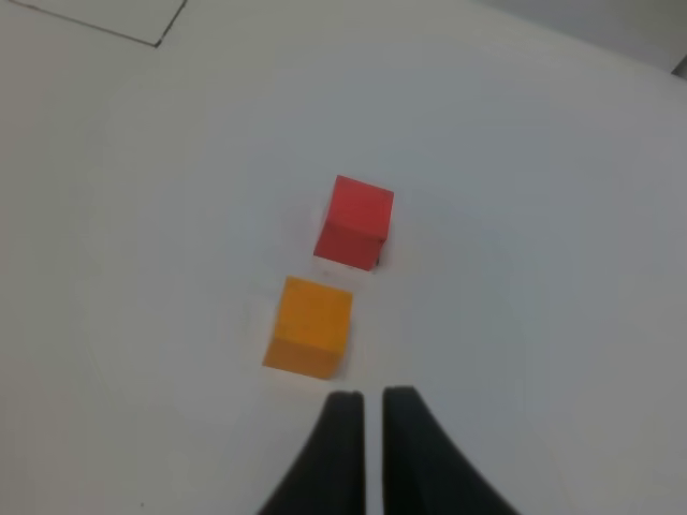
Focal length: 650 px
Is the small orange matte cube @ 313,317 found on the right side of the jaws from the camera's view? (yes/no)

No.

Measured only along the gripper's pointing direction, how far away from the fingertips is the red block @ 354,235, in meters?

0.279

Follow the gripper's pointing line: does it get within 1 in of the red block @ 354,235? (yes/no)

No.

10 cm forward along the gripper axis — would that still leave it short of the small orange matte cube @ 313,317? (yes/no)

Yes.

